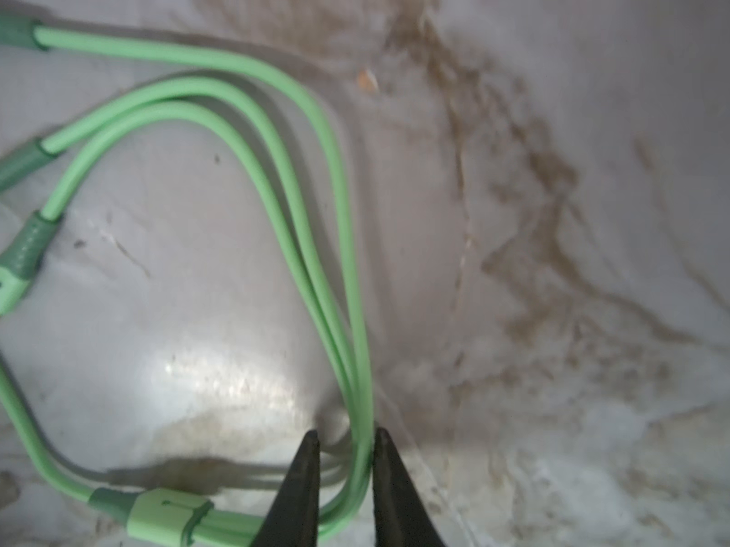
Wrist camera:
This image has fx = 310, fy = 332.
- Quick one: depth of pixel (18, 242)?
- 79mm.
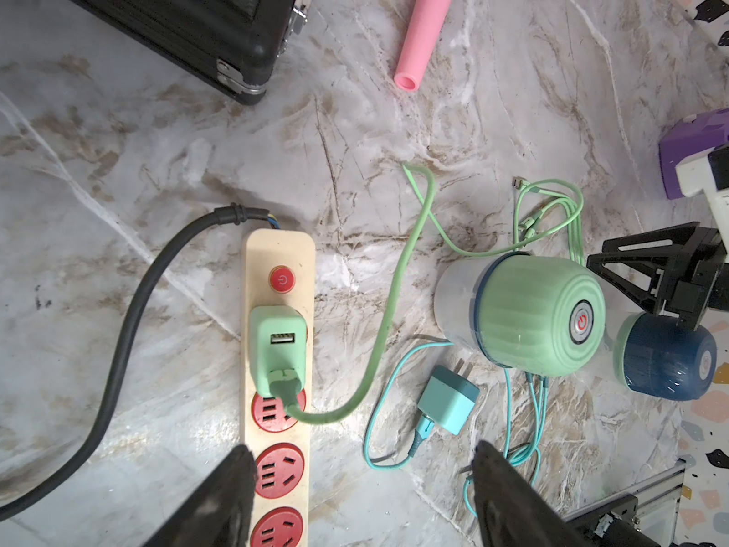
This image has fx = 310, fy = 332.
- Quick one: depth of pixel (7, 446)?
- 170mm.
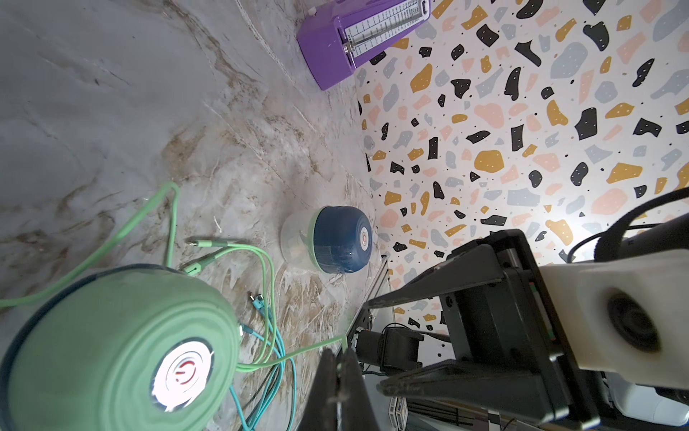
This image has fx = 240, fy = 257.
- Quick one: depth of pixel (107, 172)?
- 176mm.
